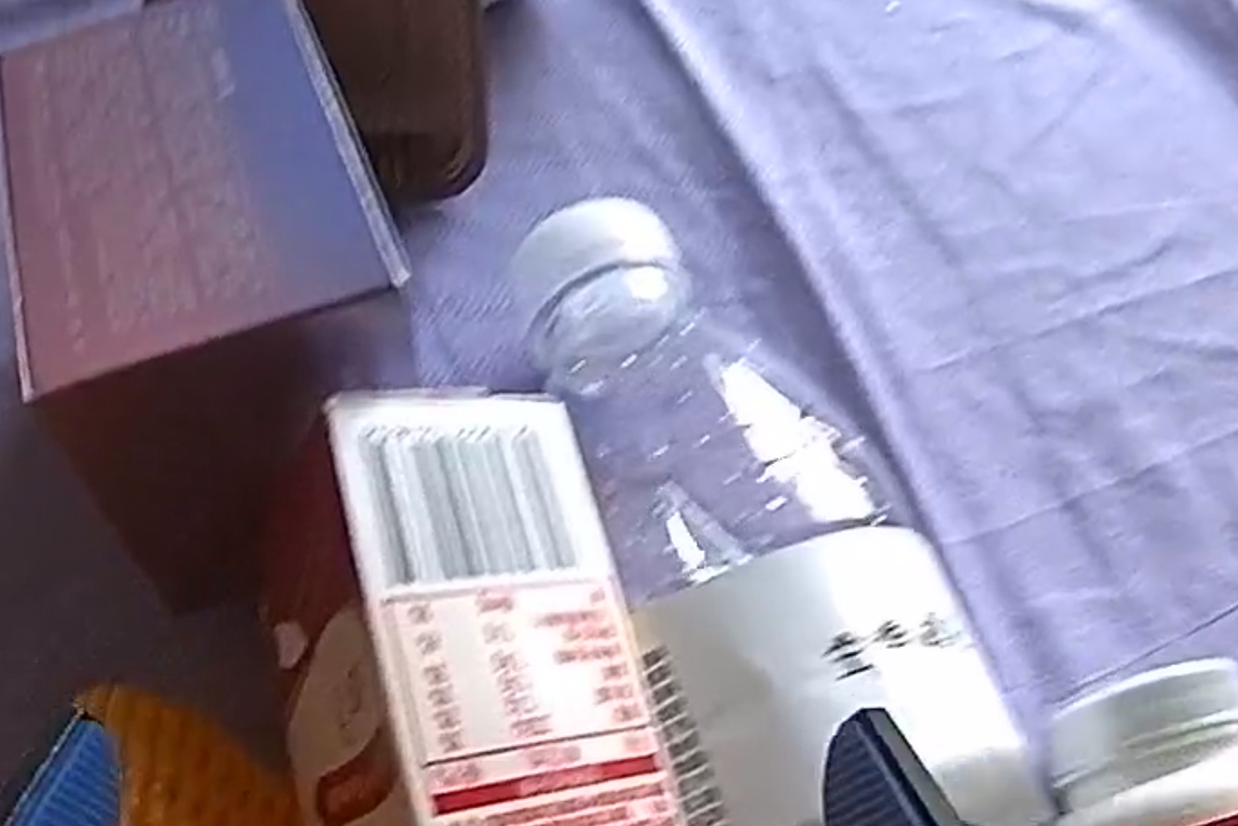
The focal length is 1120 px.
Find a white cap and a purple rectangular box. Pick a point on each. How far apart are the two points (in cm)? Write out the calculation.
White cap: pixel (594, 234), depth ≈ 20.6 cm
Purple rectangular box: pixel (203, 250), depth ≈ 14.9 cm
Gap in the image plane ≈ 6.1 cm
Depth gap = 20.6 − 14.9 = 5.7 cm
Distance = √(gap in the image plane² + depth gap²) = √(6.1² + 5.7²) = 8.3 cm
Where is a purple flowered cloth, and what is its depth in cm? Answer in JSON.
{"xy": [956, 120], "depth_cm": 26.8}
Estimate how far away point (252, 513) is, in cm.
18.0
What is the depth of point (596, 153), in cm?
26.1
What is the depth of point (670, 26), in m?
0.284
